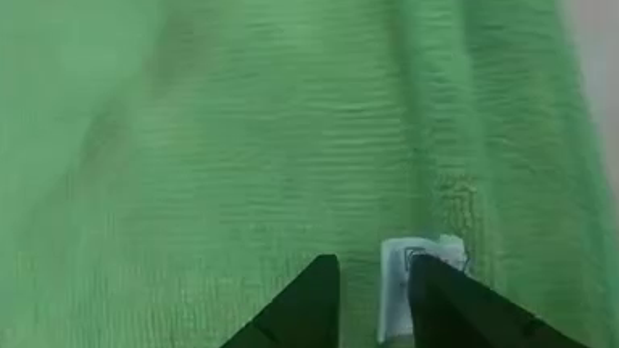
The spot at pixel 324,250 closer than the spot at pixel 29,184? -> yep
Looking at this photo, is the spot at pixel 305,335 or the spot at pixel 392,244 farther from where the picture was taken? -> the spot at pixel 392,244
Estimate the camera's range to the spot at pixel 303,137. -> Close to 123 mm.
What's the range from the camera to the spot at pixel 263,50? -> That's 127 mm.
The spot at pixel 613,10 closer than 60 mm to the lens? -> nope
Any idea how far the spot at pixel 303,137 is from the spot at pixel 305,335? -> Straight line: 62 mm.
